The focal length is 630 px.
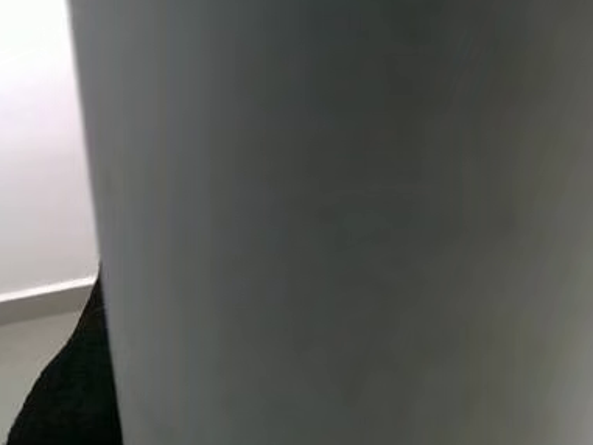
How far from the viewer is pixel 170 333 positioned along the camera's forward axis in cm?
6.0

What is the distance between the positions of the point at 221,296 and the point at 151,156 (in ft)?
0.046

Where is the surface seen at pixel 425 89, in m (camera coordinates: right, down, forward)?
(0.010, -0.010, 0.050)

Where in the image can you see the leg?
(358,204)

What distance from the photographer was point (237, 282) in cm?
5.6

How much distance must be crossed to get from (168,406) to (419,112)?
0.122ft

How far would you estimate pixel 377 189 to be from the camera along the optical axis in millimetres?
53

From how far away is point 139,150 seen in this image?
5.5 cm

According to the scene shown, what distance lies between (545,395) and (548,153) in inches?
0.97

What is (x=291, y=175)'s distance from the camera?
5.2cm

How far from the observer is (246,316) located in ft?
0.189

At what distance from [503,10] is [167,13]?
0.084 feet

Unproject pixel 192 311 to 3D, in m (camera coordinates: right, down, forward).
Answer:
(-0.010, 0.008, 0.058)

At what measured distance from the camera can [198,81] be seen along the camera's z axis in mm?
50

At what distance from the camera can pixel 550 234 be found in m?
0.055
